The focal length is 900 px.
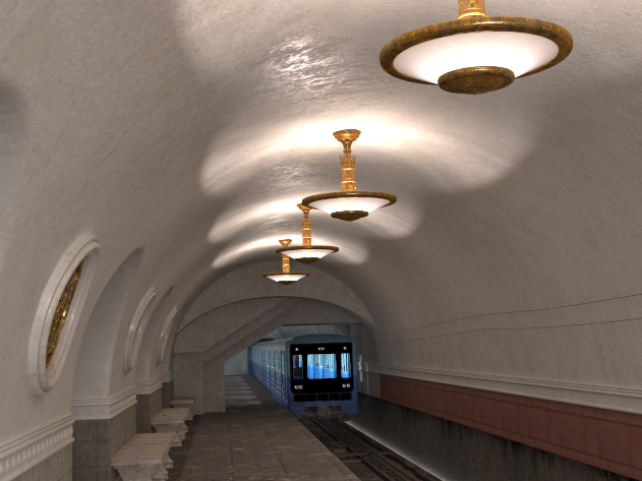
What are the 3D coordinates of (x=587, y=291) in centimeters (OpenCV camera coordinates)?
(293, 56, 998)

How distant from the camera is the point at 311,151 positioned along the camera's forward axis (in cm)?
1038

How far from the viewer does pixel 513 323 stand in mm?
12849

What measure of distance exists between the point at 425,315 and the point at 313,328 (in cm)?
2138

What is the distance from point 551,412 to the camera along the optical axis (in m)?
11.8

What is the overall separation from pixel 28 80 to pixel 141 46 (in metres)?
0.99

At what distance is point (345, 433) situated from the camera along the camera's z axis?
89.1 feet

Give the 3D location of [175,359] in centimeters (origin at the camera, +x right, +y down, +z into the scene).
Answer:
(-400, 327, 2486)

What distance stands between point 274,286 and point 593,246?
15.1 m

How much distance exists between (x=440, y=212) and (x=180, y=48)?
25.1 feet

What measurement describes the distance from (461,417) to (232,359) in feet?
150

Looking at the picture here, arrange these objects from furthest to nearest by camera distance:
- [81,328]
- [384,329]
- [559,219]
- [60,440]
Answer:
1. [384,329]
2. [559,219]
3. [81,328]
4. [60,440]

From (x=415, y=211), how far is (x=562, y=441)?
12.3ft

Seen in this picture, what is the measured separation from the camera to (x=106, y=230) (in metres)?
7.24

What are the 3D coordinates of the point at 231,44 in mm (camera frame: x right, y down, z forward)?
(-566, -1242, 5674)

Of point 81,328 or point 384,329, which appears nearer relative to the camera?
point 81,328

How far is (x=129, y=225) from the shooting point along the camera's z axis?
806 centimetres

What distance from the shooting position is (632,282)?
887 cm

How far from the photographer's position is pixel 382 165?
1116 cm

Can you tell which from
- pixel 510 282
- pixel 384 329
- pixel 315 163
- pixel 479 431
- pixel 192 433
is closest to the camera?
pixel 315 163

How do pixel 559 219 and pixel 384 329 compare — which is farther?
pixel 384 329

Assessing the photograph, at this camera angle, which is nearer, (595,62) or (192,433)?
(595,62)

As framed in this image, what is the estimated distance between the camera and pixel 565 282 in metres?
10.5
